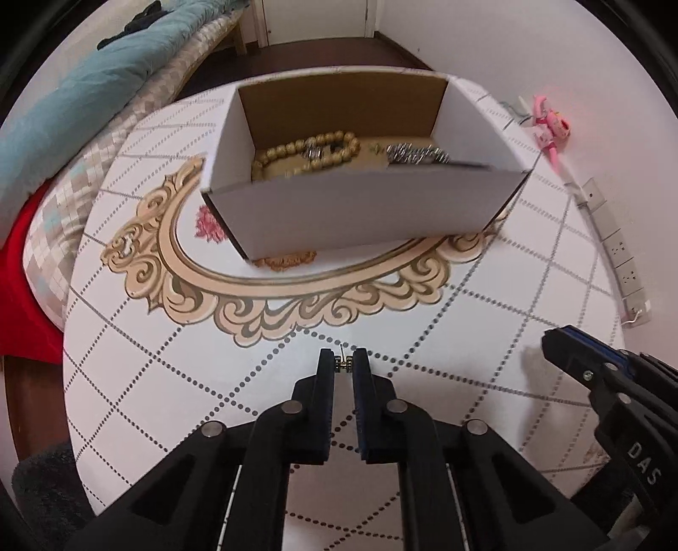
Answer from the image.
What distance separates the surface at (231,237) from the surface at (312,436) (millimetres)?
113
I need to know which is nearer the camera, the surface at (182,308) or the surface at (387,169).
surface at (387,169)
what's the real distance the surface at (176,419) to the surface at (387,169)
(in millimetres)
190
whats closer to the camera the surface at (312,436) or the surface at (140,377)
surface at (312,436)
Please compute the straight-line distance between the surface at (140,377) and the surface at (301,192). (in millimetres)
165
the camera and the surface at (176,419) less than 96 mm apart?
No.
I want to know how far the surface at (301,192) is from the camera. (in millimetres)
114
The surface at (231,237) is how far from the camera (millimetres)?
137
